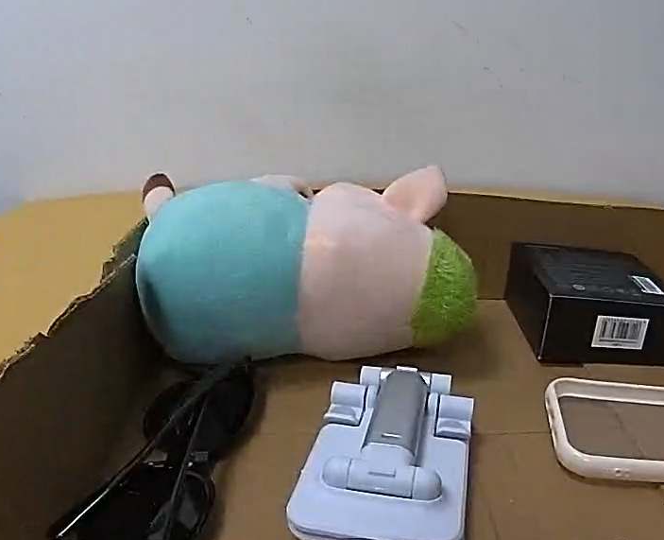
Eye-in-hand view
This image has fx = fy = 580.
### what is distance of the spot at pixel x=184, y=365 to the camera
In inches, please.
13

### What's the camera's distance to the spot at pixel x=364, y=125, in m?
0.89

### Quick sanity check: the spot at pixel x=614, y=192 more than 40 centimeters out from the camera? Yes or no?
Yes

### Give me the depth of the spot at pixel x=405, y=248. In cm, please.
31

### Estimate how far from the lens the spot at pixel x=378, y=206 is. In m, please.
0.32

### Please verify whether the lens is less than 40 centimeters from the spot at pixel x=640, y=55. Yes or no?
No

